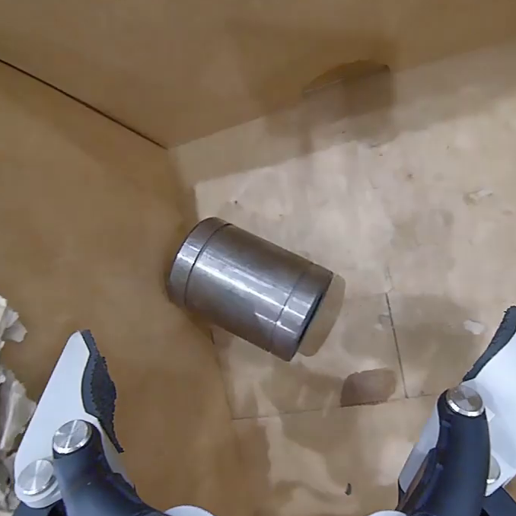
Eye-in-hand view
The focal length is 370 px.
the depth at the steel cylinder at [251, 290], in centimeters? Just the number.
17.1

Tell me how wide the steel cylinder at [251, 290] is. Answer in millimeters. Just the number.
49

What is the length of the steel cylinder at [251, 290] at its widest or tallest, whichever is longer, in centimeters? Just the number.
9.3

